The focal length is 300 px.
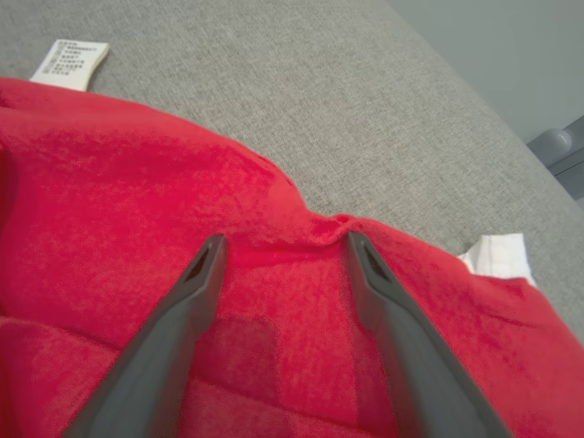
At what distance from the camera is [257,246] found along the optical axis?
0.360 ft

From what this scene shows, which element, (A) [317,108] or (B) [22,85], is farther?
(A) [317,108]

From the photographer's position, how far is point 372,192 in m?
0.148

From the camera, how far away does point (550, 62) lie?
1.263 feet

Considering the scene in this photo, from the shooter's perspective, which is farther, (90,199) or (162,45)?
(162,45)

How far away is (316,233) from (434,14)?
50.6cm

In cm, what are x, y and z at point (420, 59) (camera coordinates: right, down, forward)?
(8.7, -10.8, 20.6)

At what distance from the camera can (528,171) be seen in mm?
191

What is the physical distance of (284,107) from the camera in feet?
0.505

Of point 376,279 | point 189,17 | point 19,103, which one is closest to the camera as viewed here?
point 376,279

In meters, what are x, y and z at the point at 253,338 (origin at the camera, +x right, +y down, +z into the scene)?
(-0.013, 0.039, 0.097)

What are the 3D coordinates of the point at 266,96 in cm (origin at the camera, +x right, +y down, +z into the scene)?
(-1.3, -6.3, 15.4)

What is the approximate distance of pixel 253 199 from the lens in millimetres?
112

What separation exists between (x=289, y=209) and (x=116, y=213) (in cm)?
6.3

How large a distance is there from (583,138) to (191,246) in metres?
0.528

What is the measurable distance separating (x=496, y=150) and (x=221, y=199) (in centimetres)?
17.6

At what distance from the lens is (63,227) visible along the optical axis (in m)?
0.099

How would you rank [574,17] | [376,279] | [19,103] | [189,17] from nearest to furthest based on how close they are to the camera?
1. [376,279]
2. [19,103]
3. [189,17]
4. [574,17]

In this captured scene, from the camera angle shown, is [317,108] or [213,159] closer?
[213,159]

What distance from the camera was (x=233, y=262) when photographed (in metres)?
0.108

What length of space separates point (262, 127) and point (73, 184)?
84 mm

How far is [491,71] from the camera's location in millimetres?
439

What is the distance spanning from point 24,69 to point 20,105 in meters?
0.034
